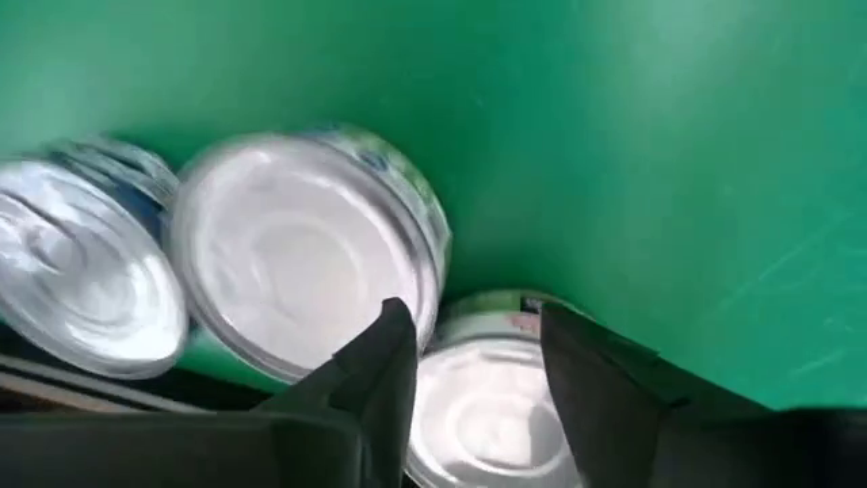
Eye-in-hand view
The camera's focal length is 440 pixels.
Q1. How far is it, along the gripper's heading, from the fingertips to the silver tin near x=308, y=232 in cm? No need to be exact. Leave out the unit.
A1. 3

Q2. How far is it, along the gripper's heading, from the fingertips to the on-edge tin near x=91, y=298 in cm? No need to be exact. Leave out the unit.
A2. 4

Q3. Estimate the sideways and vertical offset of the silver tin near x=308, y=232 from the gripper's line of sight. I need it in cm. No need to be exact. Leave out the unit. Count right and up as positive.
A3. [-5, 1]

